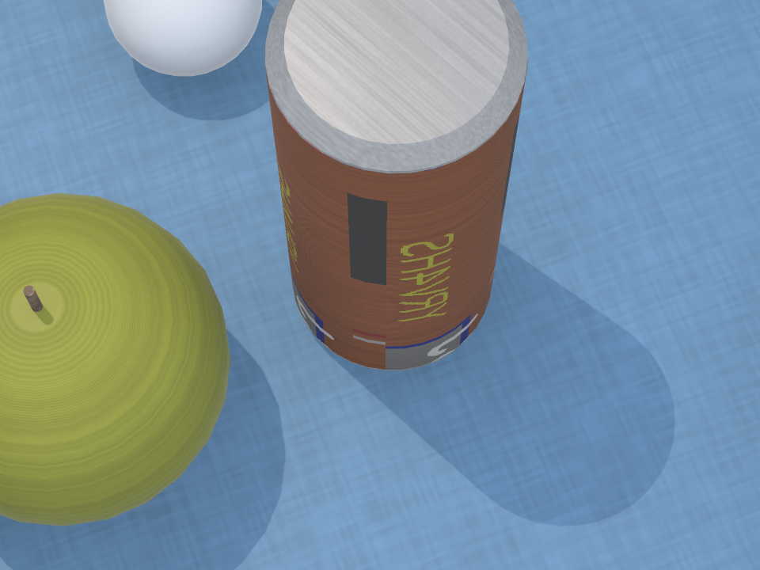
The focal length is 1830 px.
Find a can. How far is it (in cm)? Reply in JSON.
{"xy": [394, 166], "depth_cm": 35.9}
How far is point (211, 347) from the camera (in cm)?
42.9
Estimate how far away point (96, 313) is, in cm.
41.0
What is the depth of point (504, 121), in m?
0.364
